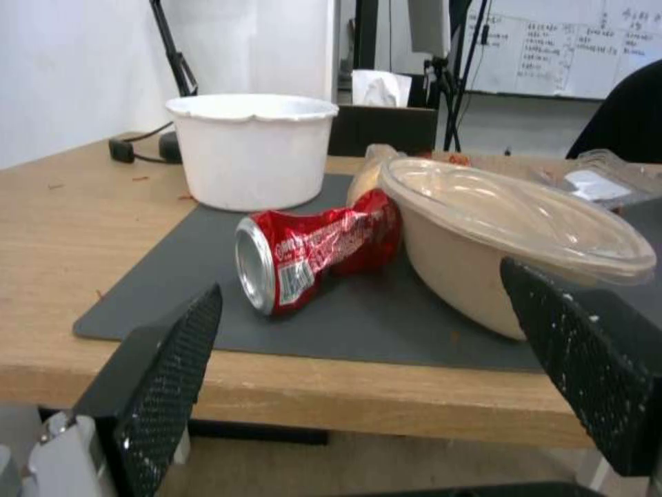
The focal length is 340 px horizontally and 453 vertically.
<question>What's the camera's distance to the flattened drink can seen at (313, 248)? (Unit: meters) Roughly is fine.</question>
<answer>Measured from the camera, the flattened drink can seen at (313, 248) is 0.25 meters away.</answer>
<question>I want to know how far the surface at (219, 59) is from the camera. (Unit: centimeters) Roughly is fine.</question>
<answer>The z-distance from the camera to the surface at (219, 59) is 75 centimeters.</answer>
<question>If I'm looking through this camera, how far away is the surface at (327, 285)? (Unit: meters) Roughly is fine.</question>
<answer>Relative to the camera, the surface at (327, 285) sits at a depth of 0.29 meters.</answer>
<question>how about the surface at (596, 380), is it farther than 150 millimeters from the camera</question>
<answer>no</answer>
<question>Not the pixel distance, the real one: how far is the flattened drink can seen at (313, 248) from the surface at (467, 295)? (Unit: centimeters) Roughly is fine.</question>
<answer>Taking depth into account, the flattened drink can seen at (313, 248) and the surface at (467, 295) are 11 centimeters apart.</answer>
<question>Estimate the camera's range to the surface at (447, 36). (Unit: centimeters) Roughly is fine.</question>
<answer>The surface at (447, 36) lies at roughly 117 centimeters from the camera.</answer>
